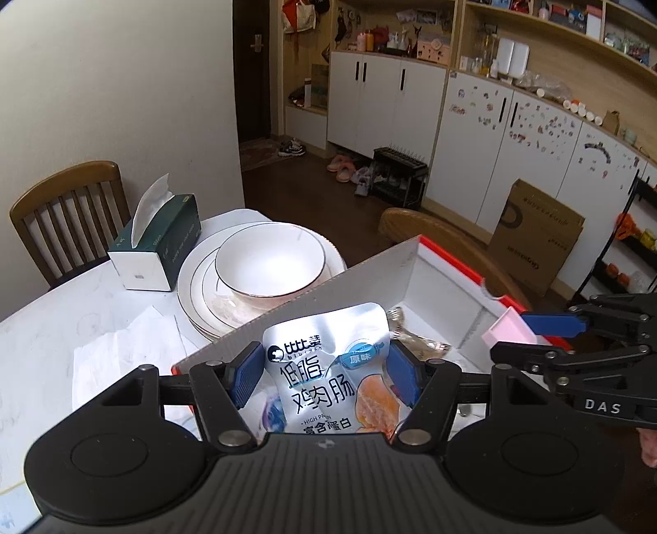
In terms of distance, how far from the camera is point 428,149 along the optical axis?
1.769 m

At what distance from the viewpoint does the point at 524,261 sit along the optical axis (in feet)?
4.663

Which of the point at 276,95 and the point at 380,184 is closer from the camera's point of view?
the point at 380,184

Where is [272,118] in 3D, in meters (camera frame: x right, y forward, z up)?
(-0.529, 2.778, 1.555)

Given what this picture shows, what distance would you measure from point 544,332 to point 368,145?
7.183 feet

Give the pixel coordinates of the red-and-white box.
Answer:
(448, 284)

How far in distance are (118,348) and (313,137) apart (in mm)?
2618

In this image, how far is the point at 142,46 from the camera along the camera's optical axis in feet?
2.146

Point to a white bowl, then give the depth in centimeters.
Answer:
(269,263), 34.8 centimeters

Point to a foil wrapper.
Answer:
(426, 347)

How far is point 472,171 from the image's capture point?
5.272 ft

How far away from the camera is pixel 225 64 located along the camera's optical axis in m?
0.895

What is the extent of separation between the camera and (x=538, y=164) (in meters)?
1.265

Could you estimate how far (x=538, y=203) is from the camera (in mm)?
1250

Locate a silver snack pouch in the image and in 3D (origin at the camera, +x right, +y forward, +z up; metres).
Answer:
[329, 366], at (0.002, 0.149, -0.046)

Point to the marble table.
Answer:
(45, 333)

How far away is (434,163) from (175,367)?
194.0 cm

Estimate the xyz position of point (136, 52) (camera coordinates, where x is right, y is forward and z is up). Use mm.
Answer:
(-608, 652, 711)

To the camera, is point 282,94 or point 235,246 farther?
point 282,94

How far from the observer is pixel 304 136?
264.8 centimetres

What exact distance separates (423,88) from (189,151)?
141.7cm

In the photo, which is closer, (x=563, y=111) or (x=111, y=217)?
(x=111, y=217)

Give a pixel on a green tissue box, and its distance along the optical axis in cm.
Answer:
(158, 242), 35.0 cm
